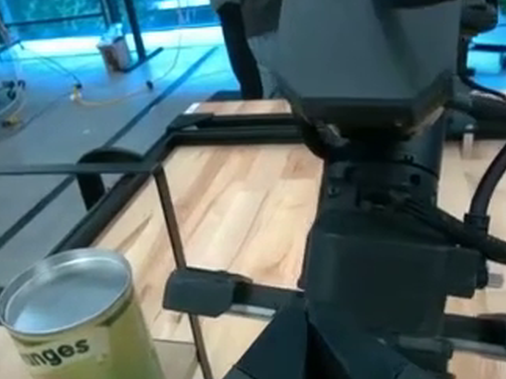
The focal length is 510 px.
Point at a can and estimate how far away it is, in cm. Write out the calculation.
Location: (69, 309)
Edge pixels: (25, 364), (146, 326)
Size in the image = √((146 - 25)² + (364 - 326)²) = 127 px
Physical size ≈ 6.0 cm
Depth = focal length · physical size / size in the image = 510 · 6.0 / 127 = 24.1 cm
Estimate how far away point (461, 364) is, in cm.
36.1
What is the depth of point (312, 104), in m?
0.167
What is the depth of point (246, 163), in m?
0.687
